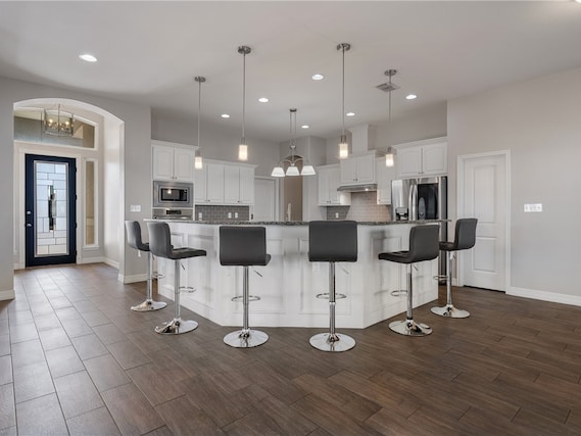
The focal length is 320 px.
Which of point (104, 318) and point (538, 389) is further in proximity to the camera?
point (104, 318)

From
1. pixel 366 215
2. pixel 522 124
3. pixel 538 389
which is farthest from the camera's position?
pixel 366 215

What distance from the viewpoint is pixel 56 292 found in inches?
185

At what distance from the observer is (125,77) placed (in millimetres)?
4362

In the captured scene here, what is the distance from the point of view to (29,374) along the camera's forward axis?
7.70ft

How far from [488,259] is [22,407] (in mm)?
5521

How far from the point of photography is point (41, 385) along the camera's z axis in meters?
2.19

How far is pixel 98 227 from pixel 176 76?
197 inches

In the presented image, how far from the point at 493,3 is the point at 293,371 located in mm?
3499

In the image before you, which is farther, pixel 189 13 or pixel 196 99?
pixel 196 99

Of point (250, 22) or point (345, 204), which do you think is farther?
point (345, 204)

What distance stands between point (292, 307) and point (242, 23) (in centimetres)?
286

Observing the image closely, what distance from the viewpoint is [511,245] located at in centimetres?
458

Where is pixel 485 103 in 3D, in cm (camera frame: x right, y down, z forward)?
(296, -173, 479)

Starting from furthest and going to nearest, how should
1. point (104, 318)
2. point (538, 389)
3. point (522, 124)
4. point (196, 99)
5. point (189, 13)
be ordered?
point (196, 99) → point (522, 124) → point (104, 318) → point (189, 13) → point (538, 389)

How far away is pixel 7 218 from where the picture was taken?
172 inches

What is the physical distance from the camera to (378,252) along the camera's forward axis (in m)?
3.41

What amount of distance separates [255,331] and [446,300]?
268cm

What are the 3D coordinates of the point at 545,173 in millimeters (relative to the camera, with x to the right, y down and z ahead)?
(3463, -609, 4265)

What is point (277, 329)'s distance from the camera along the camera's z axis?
10.6 feet

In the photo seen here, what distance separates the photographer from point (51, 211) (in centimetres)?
720

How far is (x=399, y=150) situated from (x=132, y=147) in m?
4.73

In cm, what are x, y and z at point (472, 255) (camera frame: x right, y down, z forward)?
(289, 60, 502)
